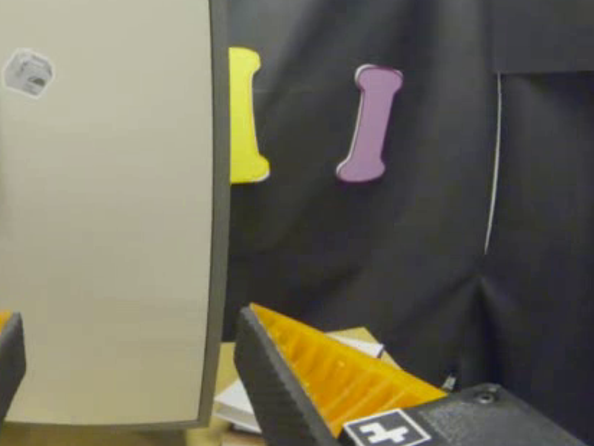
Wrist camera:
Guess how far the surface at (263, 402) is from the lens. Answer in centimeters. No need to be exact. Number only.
12
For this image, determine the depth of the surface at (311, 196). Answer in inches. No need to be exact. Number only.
41
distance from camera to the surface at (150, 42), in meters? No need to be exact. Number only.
0.34
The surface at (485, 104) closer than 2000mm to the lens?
Yep
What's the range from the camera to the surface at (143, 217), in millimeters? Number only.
393
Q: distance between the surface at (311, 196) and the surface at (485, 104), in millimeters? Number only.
508
